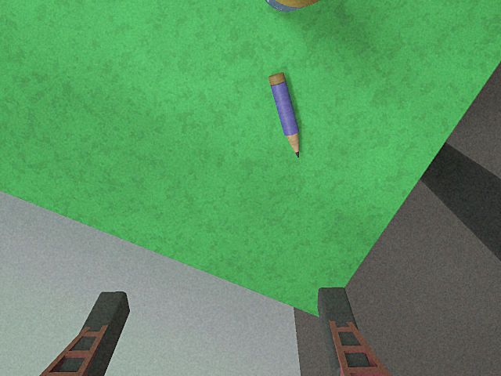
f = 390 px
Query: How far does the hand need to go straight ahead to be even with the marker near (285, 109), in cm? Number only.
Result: 27.0
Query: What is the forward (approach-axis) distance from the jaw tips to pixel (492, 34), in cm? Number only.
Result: 28.4
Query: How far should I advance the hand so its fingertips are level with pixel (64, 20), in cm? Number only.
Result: 29.5
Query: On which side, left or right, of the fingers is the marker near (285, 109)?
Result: right
